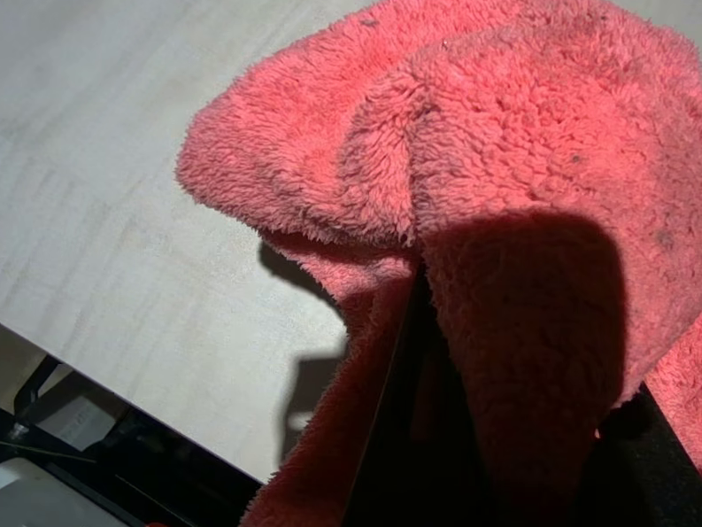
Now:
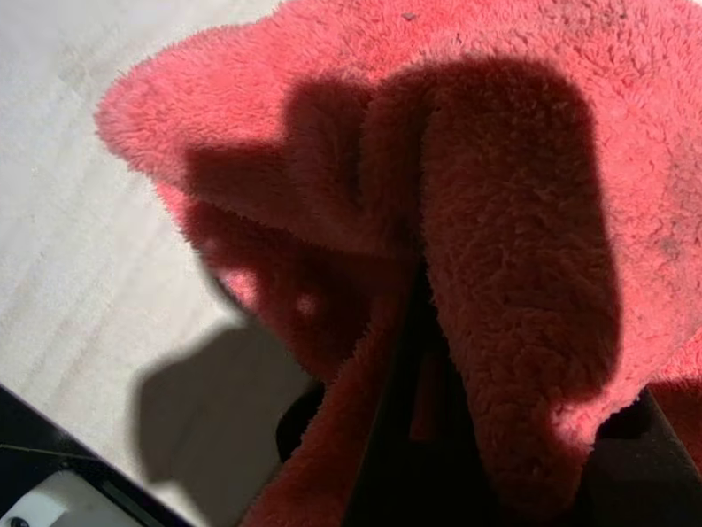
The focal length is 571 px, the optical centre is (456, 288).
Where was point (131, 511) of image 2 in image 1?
[70, 484]
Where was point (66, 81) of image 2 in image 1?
[3, 136]
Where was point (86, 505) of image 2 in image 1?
[33, 477]
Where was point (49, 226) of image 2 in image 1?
out of view
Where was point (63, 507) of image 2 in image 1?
[14, 476]
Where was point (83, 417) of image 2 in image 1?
[19, 319]
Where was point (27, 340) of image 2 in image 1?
out of view
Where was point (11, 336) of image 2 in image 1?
out of view
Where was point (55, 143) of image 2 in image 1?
out of view
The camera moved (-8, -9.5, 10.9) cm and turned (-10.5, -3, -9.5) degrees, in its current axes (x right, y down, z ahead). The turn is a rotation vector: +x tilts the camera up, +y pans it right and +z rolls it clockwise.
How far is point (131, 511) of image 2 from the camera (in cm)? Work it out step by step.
Same point in image 1: (70, 484)
Lens distortion: small
With the camera's turn undone = (70, 484) rotated by (10.5, 3, 9.5) degrees = (107, 310)
Disparity in y = 310 - 511 = -201 px
Pixels from centre = 310 - 288 = 22 px
Depth = (focal length * move down - pixels from centre * move ahead) / disparity = (571 * (-9.5) - 22 * 10.9) / (-201) = (-5424.5 - 239.8) / (-201) = -5664.3 / (-201) = 28.2 cm
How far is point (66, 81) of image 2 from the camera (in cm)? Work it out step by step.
Same point in image 1: (3, 136)
Lens distortion: small
With the camera's turn undone = (3, 136) rotated by (10.5, 3, 9.5) degrees = (57, -50)
Disparity in y = -50 - 81 = -131 px
Pixels from centre = -50 - 288 = -338 px
Depth = (focal length * move down - pixels from centre * move ahead) / disparity = (571 * (-9.5) - (-338) * 10.9) / (-131) = (-5424.5 - (-3684.2)) / (-131) = -1740.3 / (-131) = 13.3 cm
